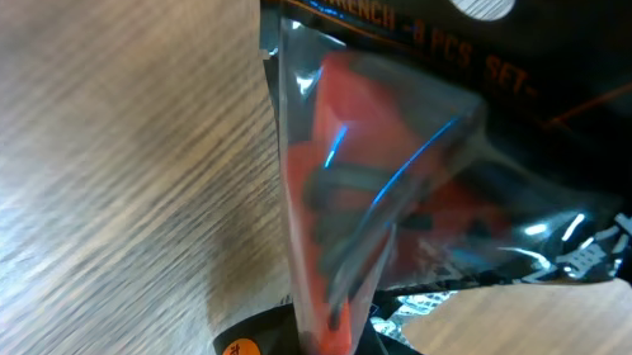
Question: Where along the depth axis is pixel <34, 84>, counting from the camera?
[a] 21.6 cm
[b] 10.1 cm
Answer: b

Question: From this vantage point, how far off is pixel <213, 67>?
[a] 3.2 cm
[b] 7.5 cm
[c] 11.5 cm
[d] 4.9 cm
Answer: c

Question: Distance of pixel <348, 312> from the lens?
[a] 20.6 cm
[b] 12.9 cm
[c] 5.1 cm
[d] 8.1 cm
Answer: d

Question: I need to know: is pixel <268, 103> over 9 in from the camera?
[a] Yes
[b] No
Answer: b

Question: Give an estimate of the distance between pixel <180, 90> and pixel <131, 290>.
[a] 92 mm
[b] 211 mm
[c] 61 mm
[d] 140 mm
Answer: c

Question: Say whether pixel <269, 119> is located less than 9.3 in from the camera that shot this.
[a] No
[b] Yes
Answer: b

